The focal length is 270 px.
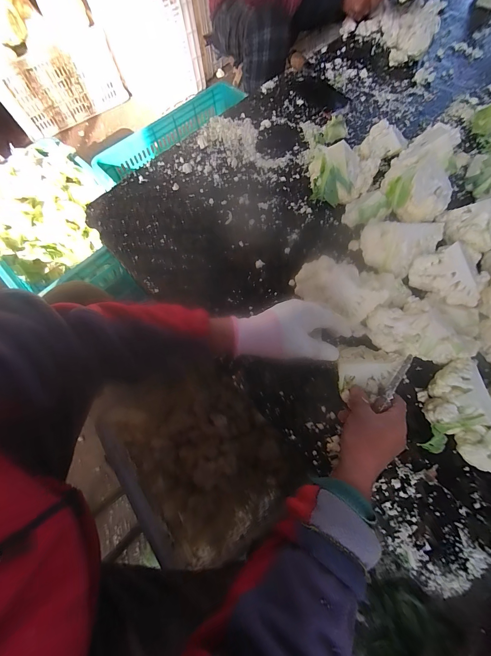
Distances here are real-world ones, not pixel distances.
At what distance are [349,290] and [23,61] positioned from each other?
1.57 meters

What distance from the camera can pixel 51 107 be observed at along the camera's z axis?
47.27 inches

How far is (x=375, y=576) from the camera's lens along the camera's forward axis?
64.1cm

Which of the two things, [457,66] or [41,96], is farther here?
[41,96]

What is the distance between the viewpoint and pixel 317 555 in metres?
0.24

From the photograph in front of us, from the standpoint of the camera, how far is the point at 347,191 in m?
0.49

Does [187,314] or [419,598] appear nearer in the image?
[187,314]

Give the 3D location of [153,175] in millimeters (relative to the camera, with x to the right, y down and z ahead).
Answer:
(-214, -353, 623)

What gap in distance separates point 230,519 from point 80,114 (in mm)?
1755

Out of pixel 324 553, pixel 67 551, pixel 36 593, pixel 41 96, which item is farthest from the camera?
pixel 41 96

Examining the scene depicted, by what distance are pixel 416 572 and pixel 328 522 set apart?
212 millimetres

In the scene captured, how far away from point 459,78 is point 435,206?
541 millimetres

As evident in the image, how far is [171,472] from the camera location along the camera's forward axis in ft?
1.83

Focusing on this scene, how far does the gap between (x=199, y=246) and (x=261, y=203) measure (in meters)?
0.16

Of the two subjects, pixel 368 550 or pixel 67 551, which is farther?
pixel 368 550

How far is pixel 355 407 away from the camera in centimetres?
34.9

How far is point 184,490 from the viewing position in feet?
1.81

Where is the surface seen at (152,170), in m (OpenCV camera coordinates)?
(-0.218, -0.368, 0.629)

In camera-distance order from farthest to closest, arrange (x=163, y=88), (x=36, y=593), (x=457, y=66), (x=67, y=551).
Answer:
(x=163, y=88)
(x=457, y=66)
(x=67, y=551)
(x=36, y=593)

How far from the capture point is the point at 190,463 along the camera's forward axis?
56.6cm

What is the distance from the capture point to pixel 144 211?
583 millimetres

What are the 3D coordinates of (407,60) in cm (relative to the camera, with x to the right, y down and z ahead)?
(42.9, -70.6, 71.0)

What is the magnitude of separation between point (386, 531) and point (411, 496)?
0.191 feet
